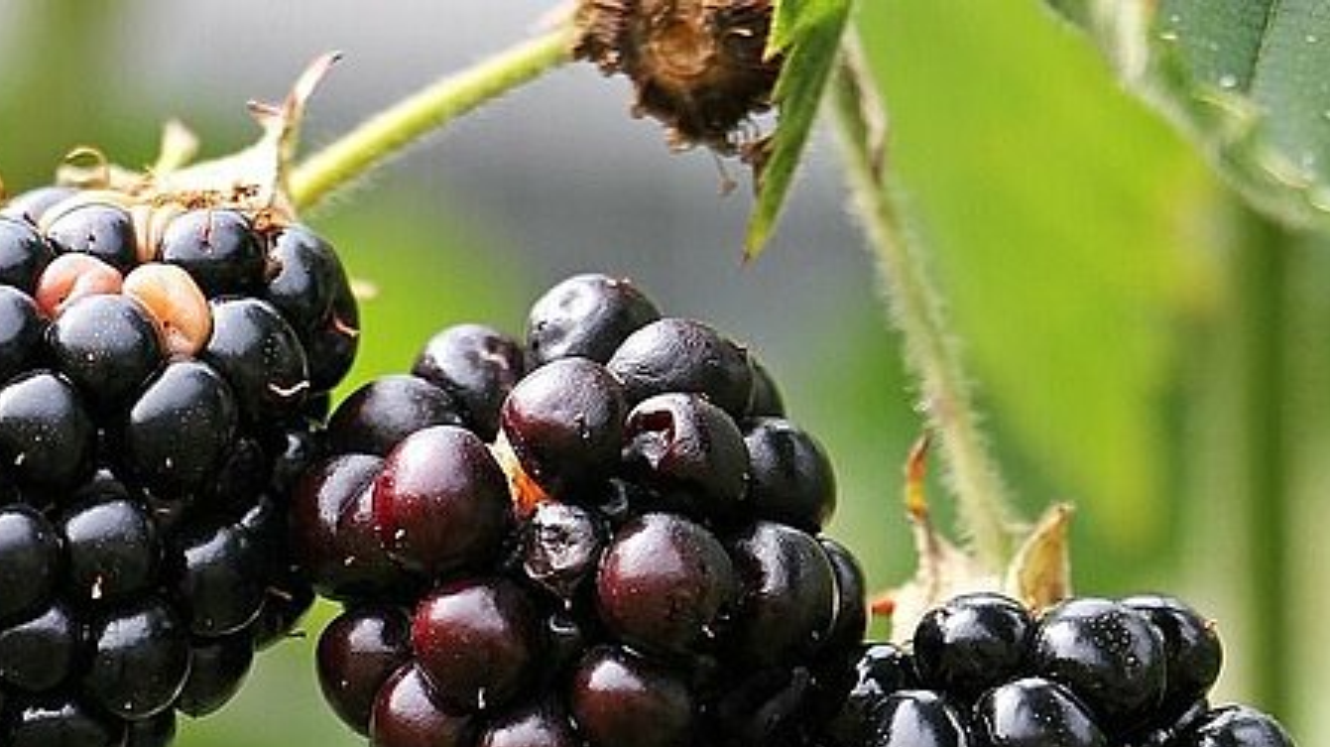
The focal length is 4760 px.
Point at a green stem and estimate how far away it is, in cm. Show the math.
Position in the image: (917, 313)
Opposite edges: (846, 46), (1001, 569)
Size in the image = √((1001 - 846)² + (569 - 46)²) = 545 px
Physical size ≈ 2.1 cm
Depth = focal length × physical size / size in the image = 4760 × 2.1 / 545 = 18.3 cm
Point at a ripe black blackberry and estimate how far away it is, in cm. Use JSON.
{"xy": [60, 480], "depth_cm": 16.9}
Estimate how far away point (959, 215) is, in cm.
24.7
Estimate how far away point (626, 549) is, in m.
0.165
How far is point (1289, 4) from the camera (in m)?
0.164
